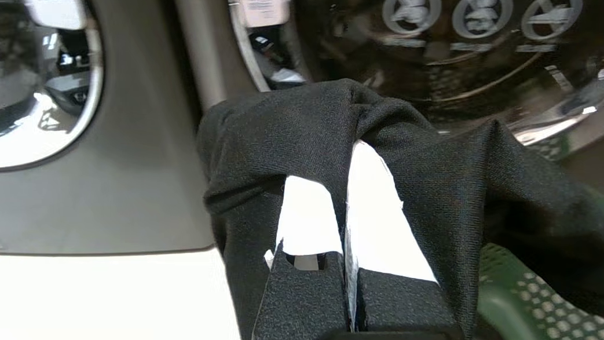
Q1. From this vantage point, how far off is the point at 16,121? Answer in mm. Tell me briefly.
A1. The point at 16,121 has a depth from the camera of 548 mm.

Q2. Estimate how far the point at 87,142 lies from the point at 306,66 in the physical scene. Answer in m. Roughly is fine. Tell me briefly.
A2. The point at 306,66 and the point at 87,142 sit about 0.37 m from each other.

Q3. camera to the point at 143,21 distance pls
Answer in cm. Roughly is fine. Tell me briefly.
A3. The z-distance from the camera to the point at 143,21 is 47 cm.

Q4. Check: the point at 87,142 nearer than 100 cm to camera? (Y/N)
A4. Y

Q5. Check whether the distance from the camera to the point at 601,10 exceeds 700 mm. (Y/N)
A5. N

